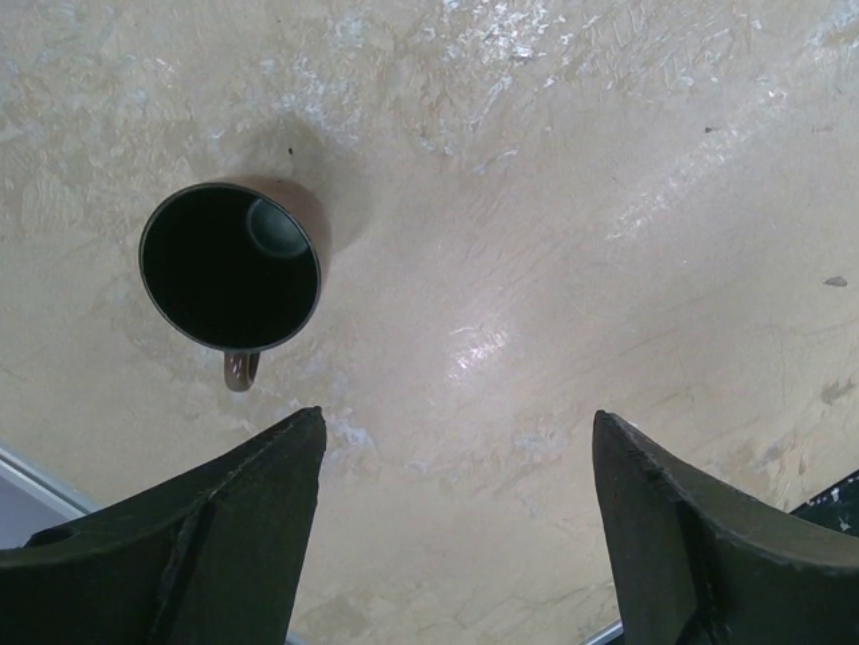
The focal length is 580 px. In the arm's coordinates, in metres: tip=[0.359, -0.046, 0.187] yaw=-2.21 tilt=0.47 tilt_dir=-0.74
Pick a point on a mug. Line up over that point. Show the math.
Mug: pixel (230, 269)
Spot straight below the gripper: (454, 254)
Gap right in the image ≈ -0.106 m
Gap up in the image ≈ 0.002 m
Image right, in the arm's axes = (cos(yaw), sin(yaw)) = (cos(-2.21), sin(-2.21)) = (-0.597, -0.803)
Image up, in the arm's axes = (-sin(yaw), cos(yaw)) = (0.803, -0.597)
Move = gap right × image right + gap up × image up = -0.106 × (-0.597, -0.803) + 0.002 × (0.803, -0.597) = (0.065, 0.084) m
New position = tip + move = (0.359, -0.046) + (0.065, 0.084) = (0.424, 0.038) m
Length of the move = √(0.065² + 0.084²) = 0.106 m
Lined up to begin with (within 0.02 m)? 0.106 ≥ 0.02, so no
